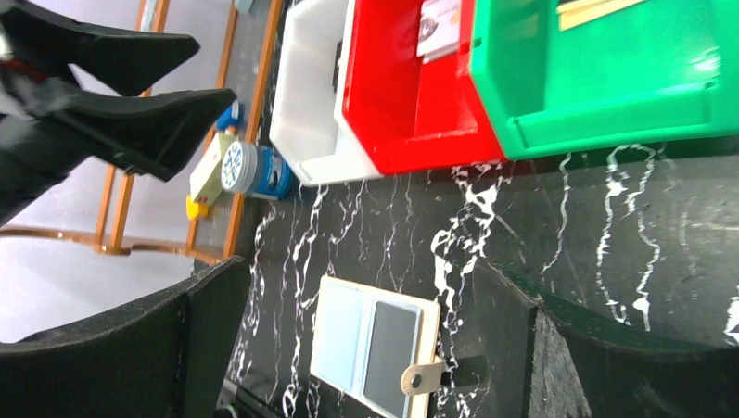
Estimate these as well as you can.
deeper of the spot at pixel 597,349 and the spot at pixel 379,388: spot at pixel 379,388
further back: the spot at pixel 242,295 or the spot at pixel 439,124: spot at pixel 439,124
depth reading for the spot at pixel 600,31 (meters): 0.256
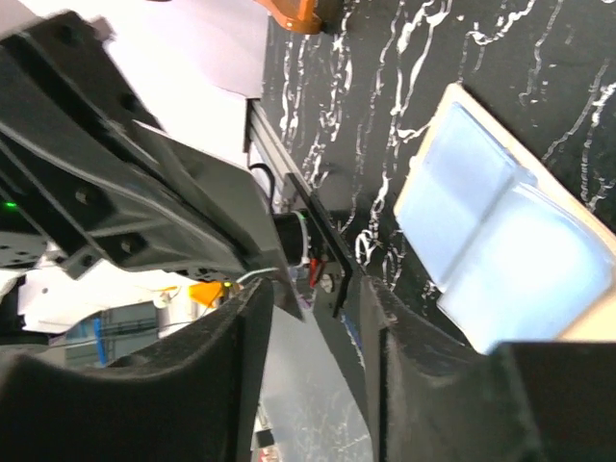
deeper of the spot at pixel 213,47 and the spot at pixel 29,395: spot at pixel 213,47
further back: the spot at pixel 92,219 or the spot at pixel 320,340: spot at pixel 320,340
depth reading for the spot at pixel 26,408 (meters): 0.040
